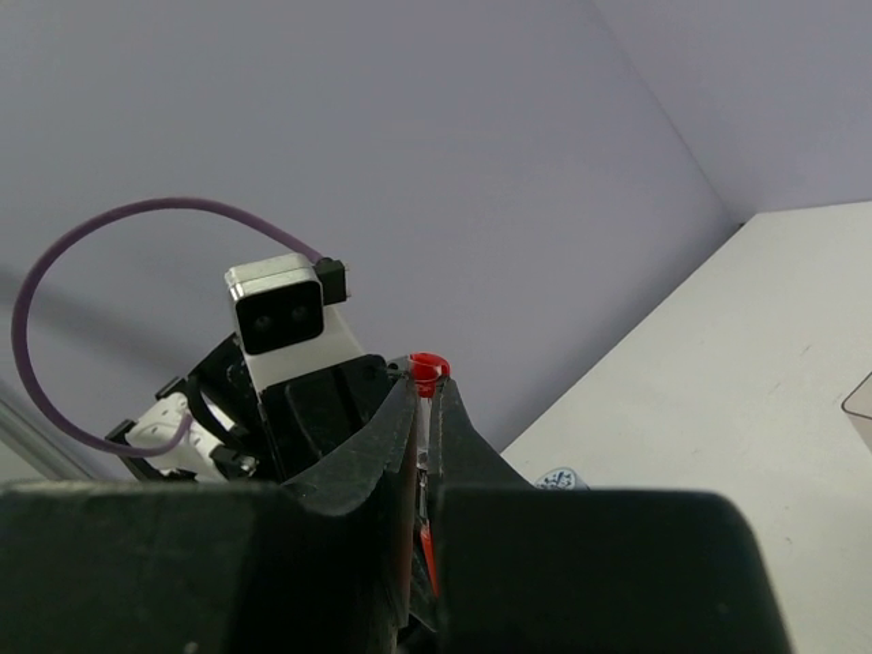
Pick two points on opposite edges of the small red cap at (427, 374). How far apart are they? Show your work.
Physical size ≈ 1.1 cm
Opposite edges: (413, 376), (450, 372)
Size in the image = √((450 − 413)² + (376 − 372)²) = 37 px
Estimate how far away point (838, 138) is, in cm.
66.0
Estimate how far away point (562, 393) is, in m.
0.878
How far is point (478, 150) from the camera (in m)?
0.808
